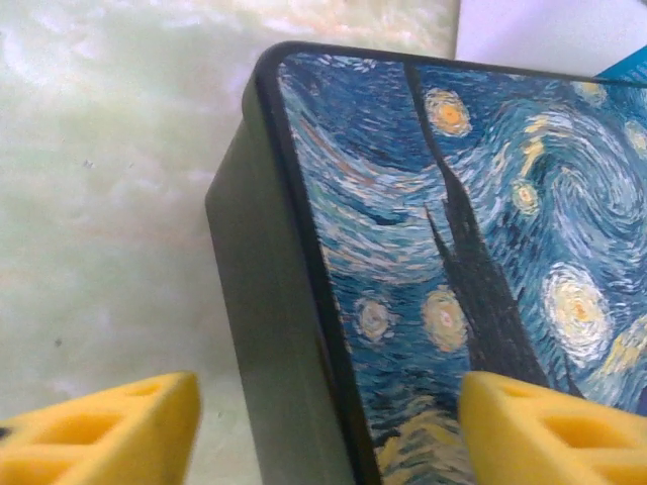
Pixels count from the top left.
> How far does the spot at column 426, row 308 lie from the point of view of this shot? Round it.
10 cm
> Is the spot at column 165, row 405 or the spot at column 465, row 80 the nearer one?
the spot at column 165, row 405
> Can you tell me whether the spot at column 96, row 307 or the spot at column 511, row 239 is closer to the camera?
the spot at column 511, row 239
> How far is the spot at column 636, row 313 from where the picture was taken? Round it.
13 cm
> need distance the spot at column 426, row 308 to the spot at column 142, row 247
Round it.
11 cm
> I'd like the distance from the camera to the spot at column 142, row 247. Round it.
15 cm
